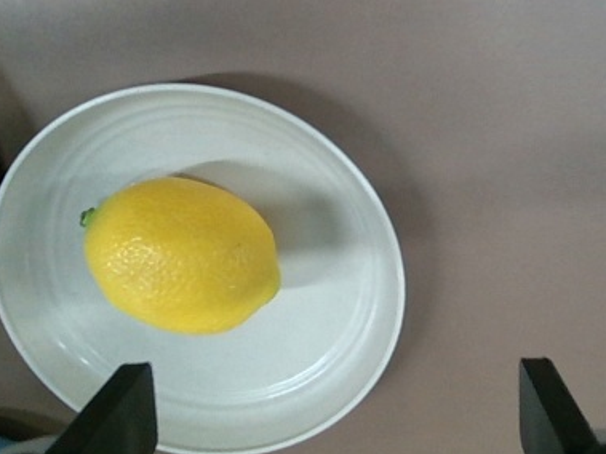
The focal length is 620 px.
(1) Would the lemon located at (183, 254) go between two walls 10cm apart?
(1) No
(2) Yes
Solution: (2) Yes
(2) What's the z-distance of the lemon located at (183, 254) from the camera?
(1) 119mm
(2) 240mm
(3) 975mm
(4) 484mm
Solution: (2) 240mm
